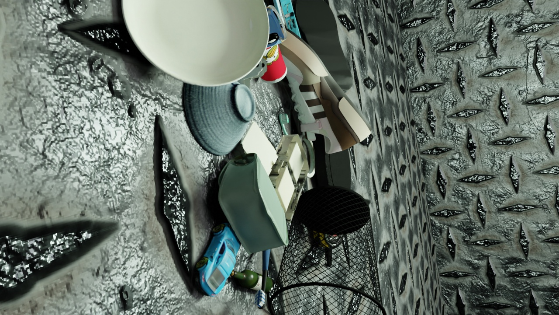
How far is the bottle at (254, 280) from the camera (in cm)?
59.7
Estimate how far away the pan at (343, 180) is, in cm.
95.9
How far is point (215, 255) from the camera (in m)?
0.521
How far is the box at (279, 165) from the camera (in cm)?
69.4
